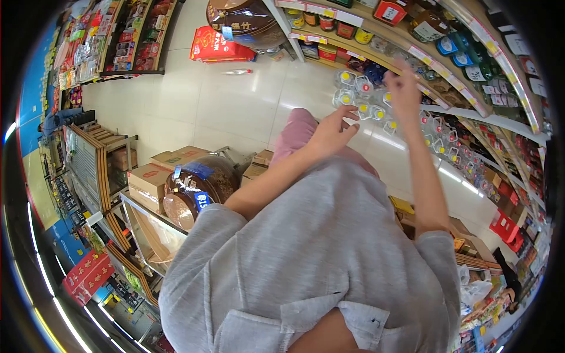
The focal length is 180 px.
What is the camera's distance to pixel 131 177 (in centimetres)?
102.7

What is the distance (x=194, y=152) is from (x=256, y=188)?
1.586 metres

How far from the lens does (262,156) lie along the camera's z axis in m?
1.461

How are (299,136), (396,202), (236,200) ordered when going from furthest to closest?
1. (396,202)
2. (299,136)
3. (236,200)

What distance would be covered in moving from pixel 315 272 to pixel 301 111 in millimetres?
746

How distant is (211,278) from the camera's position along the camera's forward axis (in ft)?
0.590

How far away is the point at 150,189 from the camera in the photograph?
1.000 m

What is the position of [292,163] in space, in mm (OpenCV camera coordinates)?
(25, -36, 382)

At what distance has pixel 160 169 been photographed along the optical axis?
3.954ft

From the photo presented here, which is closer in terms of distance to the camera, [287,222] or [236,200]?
[287,222]

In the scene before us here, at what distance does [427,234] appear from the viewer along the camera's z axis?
272 mm

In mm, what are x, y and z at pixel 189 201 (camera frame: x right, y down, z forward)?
(-505, 113, 915)

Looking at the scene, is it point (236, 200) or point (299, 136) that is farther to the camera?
point (299, 136)

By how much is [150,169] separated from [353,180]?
1408 millimetres

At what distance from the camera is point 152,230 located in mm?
1245

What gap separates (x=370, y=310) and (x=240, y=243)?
19.0 centimetres

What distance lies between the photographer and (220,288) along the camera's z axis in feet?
0.563

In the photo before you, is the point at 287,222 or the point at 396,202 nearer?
the point at 287,222

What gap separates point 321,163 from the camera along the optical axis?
0.451 meters

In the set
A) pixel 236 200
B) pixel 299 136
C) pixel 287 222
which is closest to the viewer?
pixel 287 222

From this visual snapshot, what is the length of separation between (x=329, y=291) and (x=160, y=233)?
156.1 cm

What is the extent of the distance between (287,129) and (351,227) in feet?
1.799

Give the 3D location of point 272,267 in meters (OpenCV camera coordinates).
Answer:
(-0.010, 0.105, 0.202)
